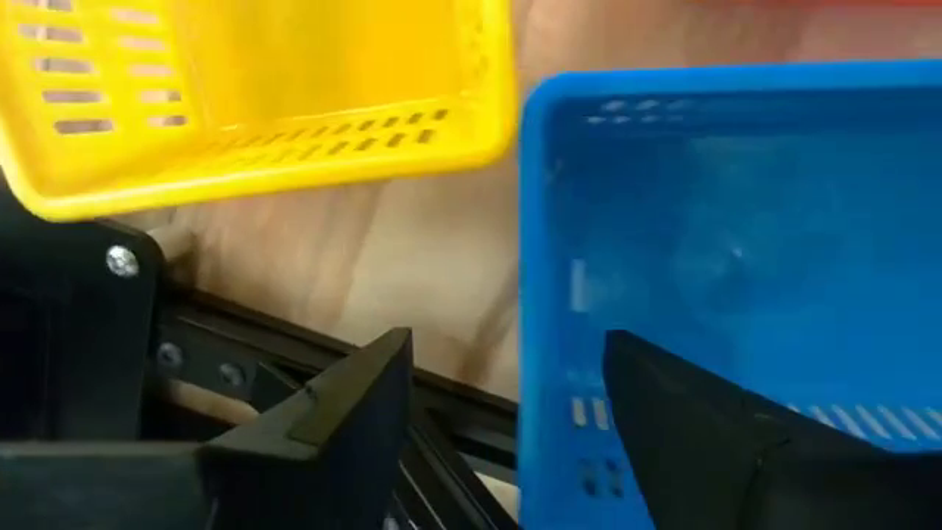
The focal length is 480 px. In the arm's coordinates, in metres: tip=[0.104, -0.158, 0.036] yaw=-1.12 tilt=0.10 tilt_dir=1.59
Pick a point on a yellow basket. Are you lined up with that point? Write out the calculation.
Yellow basket: pixel (181, 100)
Where the gripper would land: (519, 276)
Error right in the picture ≈ -0.105 m
Error up in the picture ≈ 0.058 m
Picture right, in the arm's axes = (cos(yaw), sin(yaw)) = (cos(-1.12), sin(-1.12)) = (0.436, -0.900)
Picture up, in the arm's axes = (-sin(yaw), cos(yaw)) = (0.900, 0.436)
Move = error right · picture right + error up · picture up = -0.105 · (0.436, -0.900) + 0.058 · (0.900, 0.436) = (0.006, 0.120) m
Target = tip + move = (0.104, -0.158) + (0.006, 0.120) = (0.110, -0.038) m
Distance to move = √(0.006² + 0.120²) = 0.120 m
Lined up (within 0.02 m)? 0.120 ≥ 0.02, so no
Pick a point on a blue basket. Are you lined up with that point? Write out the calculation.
Blue basket: pixel (730, 190)
Where the gripper would land: (519, 276)
Error right in the picture ≈ 0.062 m
Error up in the picture ≈ 0.031 m
Picture right, in the arm's axes = (cos(yaw), sin(yaw)) = (cos(-1.12), sin(-1.12)) = (0.436, -0.900)
Picture up, in the arm's axes = (-sin(yaw), cos(yaw)) = (0.900, 0.436)
Move = error right · picture right + error up · picture up = 0.062 · (0.436, -0.900) + 0.031 · (0.900, 0.436) = (0.055, -0.042) m
Target = tip + move = (0.104, -0.158) + (0.055, -0.042) = (0.159, -0.200) m
Distance to move = √(0.055² + (-0.042)²) = 0.069 m
Lined up (within 0.02 m)? 0.069 ≥ 0.02, so no
